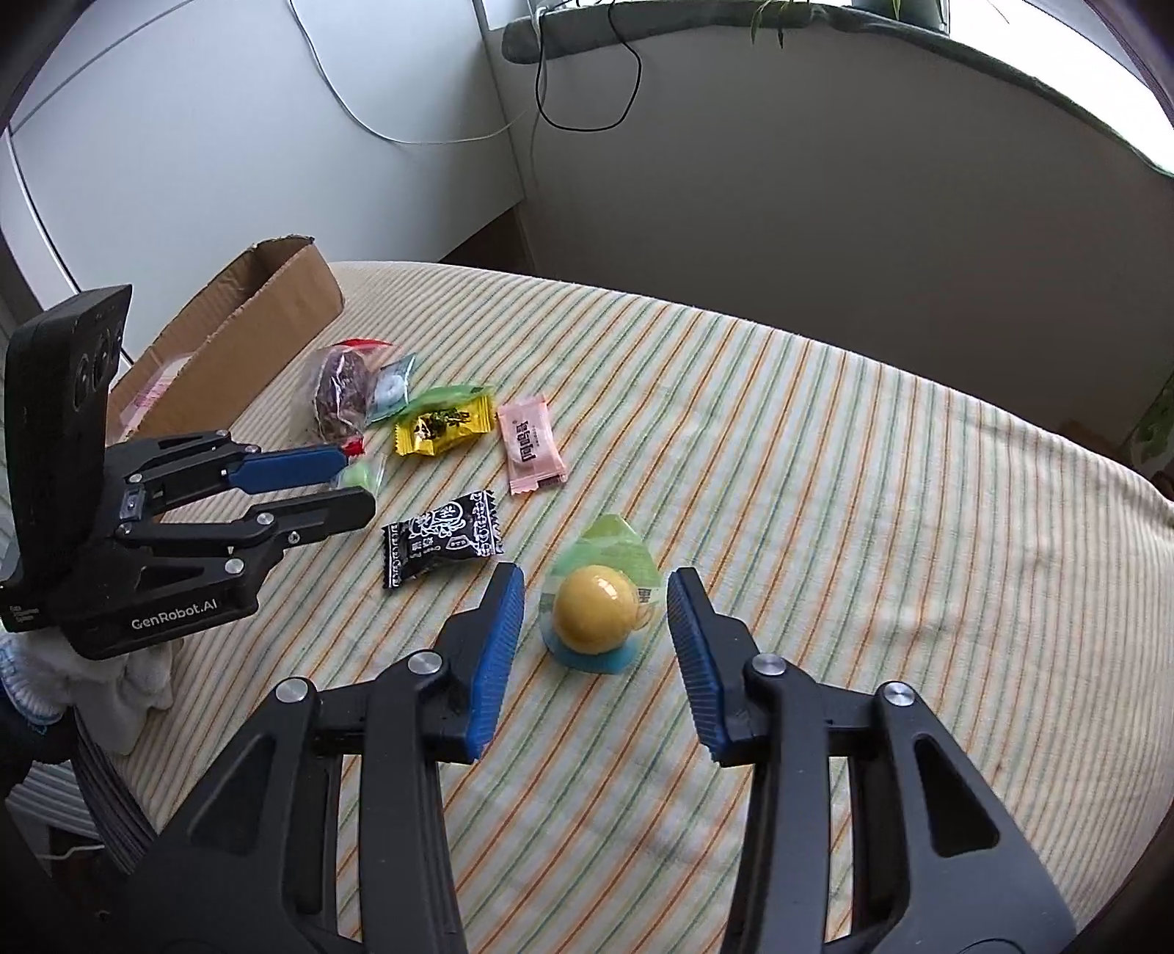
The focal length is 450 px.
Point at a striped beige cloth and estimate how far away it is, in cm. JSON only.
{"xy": [882, 525], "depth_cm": 14.0}
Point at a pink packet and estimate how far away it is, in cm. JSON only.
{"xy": [532, 455], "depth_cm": 17.9}
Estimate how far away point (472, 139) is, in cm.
52.4
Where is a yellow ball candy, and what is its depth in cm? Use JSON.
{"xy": [596, 607], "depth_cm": 12.7}
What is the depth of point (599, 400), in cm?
19.6
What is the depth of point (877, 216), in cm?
39.8
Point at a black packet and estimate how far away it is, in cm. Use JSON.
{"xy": [462, 528], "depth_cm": 16.0}
